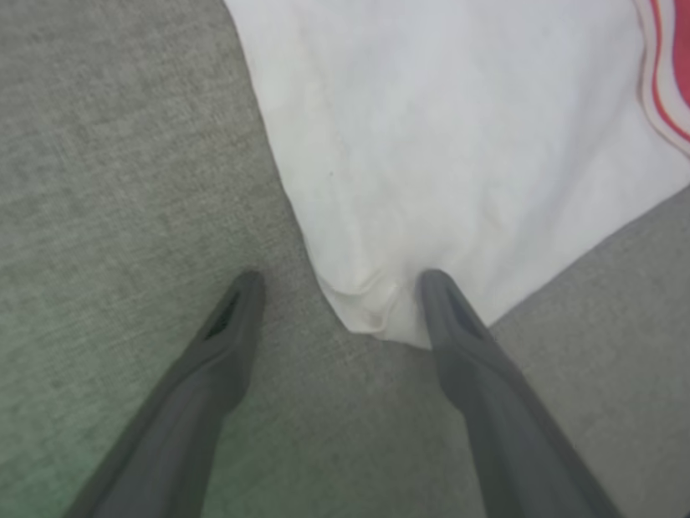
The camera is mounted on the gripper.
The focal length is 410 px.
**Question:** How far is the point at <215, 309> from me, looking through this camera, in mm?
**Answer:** 88 millimeters

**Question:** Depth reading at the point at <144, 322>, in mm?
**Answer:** 89 millimeters

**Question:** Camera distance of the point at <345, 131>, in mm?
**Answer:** 99 millimeters

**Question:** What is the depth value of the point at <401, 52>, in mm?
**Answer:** 102 millimeters

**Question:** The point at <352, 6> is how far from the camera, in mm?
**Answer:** 99 millimeters

